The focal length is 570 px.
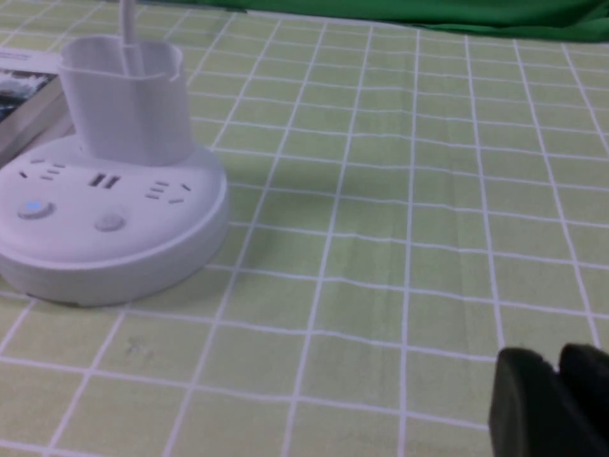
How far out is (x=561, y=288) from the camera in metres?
0.314

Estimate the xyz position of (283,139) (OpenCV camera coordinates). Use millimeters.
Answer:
(-15, -66, 431)

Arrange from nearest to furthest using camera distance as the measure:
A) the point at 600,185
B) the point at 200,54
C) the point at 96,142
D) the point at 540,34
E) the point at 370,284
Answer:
the point at 370,284 < the point at 96,142 < the point at 600,185 < the point at 200,54 < the point at 540,34

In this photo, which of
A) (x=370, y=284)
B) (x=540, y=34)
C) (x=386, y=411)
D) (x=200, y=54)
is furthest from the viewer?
(x=540, y=34)

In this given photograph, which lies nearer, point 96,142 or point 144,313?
point 144,313

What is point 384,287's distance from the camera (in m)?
0.314

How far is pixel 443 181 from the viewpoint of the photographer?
39.2 cm

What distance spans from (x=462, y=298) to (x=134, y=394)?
0.171 meters

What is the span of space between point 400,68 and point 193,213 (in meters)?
0.296

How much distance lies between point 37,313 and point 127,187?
0.081 m

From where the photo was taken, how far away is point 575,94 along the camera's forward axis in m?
0.494

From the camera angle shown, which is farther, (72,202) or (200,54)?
(200,54)

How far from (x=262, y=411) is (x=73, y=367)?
92 millimetres

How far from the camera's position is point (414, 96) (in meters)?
0.487

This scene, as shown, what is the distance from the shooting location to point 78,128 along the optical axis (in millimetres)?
343

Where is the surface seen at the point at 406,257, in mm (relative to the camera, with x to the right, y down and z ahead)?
(60, 17, 333)

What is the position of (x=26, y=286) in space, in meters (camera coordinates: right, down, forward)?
(-0.141, 0.030, 0.302)

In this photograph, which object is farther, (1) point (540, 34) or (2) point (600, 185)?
(1) point (540, 34)

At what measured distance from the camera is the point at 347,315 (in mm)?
298

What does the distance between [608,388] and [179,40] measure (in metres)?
0.544

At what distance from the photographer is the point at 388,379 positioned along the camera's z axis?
0.876ft

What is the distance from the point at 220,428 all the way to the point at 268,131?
0.250 m

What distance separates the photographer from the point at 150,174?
33.9cm
